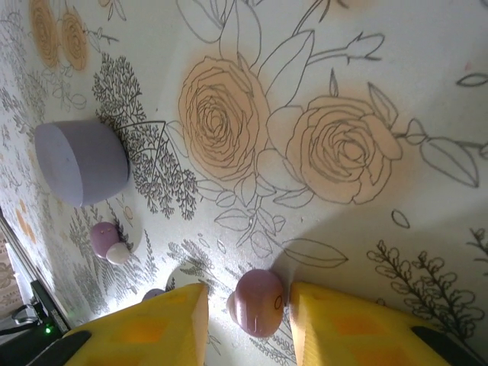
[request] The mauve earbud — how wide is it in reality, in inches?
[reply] 0.7 inches
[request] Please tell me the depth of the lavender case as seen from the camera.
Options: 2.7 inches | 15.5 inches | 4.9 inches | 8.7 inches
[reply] 4.9 inches
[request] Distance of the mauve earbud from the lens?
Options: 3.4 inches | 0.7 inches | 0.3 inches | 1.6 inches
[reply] 3.4 inches
